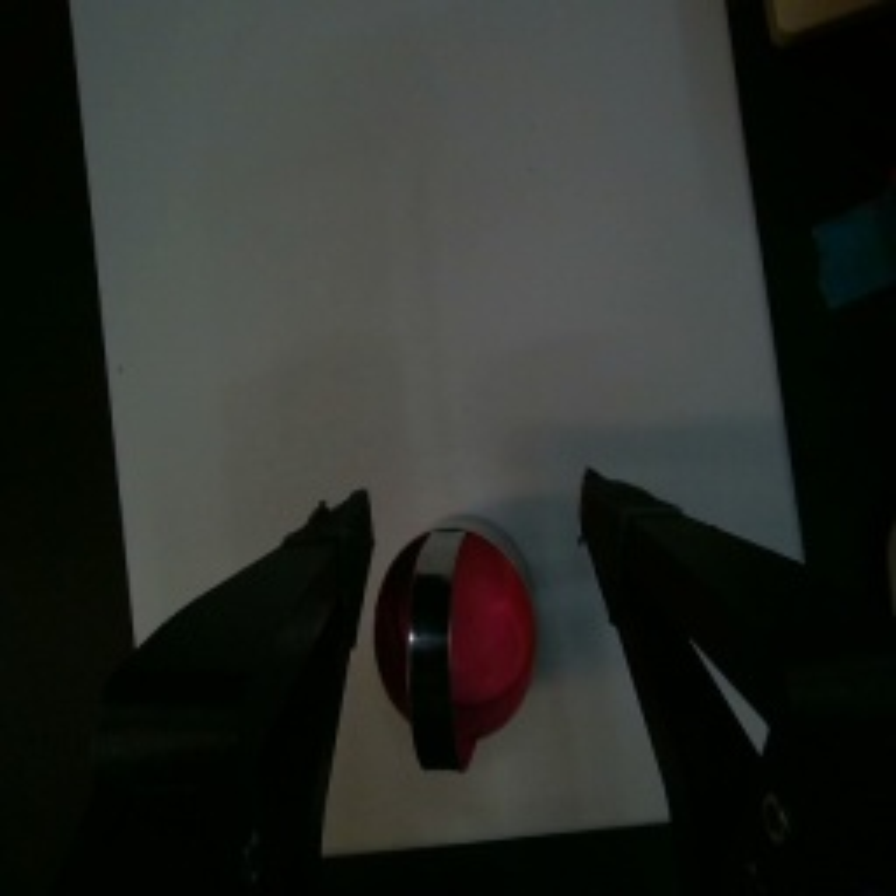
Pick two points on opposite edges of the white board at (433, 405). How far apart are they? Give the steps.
True size ≈ 24.3 cm
Opposite edges: (117, 438), (775, 370)
Apparent size = √((775 − 117)² + (438 − 370)²) = 662 px
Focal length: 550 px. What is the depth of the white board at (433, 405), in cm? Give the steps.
Distance from the camera = focal length × true size / apparent size = 550 × 24.3 / 662 = 20.2 cm
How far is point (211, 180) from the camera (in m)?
0.212
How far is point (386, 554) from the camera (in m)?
0.199
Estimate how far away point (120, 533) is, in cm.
21.8
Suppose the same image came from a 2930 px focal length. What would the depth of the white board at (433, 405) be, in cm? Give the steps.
Distance from the camera = focal length × true size / apparent size = 2930 × 24.3 / 662 = 107.6 cm
